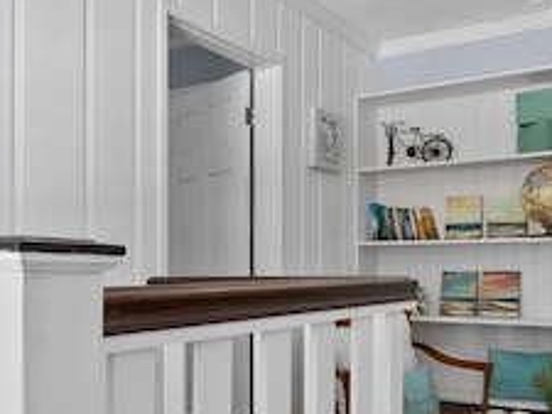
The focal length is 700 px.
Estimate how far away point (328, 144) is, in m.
3.682
